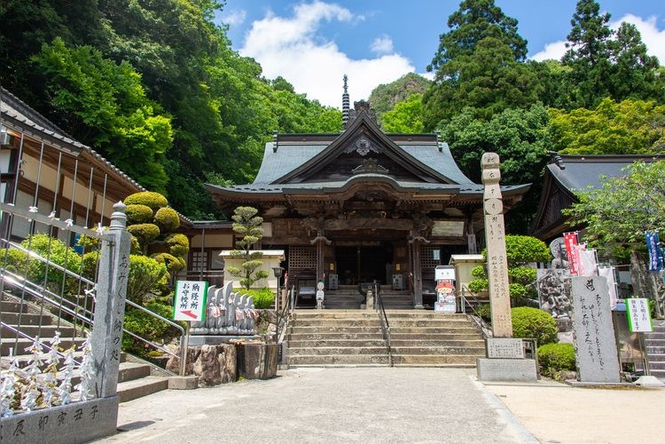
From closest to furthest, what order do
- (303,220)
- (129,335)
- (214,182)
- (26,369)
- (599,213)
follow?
1. (26,369)
2. (129,335)
3. (599,213)
4. (303,220)
5. (214,182)

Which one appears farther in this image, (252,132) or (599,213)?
(252,132)

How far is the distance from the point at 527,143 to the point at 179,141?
20362 mm

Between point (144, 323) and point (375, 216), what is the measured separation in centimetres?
1142

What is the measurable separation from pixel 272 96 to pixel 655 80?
2815cm

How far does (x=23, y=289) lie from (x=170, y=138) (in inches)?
706

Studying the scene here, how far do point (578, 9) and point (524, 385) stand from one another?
1393 inches

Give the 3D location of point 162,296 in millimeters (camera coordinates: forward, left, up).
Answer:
(12297, 4472, -1950)

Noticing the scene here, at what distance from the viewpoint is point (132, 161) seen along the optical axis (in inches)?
797

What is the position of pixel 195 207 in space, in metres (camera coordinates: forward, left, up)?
(26.12, 7.66, 0.82)

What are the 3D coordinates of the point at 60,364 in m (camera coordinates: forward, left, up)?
(5.78, 3.36, -1.76)

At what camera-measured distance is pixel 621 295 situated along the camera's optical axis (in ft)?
57.0

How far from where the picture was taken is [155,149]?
67.3 feet

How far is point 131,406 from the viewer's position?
5.50 m

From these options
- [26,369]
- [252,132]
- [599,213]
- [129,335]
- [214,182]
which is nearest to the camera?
[26,369]

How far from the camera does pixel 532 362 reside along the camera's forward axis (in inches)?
357

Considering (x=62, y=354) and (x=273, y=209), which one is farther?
(x=273, y=209)

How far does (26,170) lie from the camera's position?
11234 millimetres

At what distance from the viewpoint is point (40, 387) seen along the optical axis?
3.59m

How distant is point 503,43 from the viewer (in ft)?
114

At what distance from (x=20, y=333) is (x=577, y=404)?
7001 mm

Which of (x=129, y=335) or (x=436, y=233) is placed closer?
(x=129, y=335)

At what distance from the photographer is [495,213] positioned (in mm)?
9992
